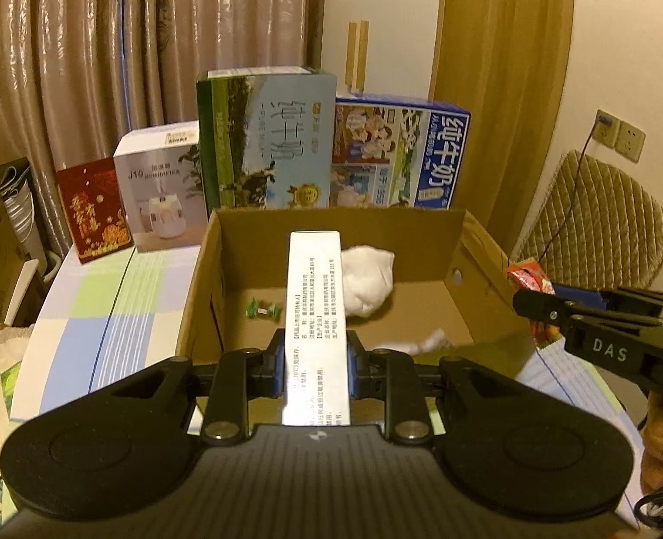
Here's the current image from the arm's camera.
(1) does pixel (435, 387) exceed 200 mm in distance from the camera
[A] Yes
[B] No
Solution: B
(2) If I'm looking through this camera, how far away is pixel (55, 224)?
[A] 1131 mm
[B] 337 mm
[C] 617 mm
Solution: A
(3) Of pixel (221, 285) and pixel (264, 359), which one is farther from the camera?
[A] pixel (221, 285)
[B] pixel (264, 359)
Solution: A
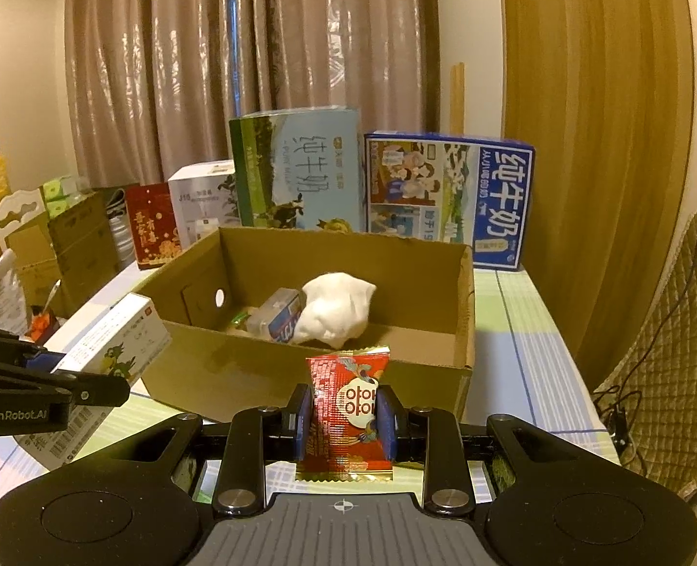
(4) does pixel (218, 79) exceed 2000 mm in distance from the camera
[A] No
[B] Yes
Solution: A
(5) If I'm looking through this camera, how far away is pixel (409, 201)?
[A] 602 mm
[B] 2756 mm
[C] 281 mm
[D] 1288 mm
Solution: A
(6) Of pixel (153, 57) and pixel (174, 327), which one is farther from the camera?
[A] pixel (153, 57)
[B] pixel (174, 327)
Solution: A
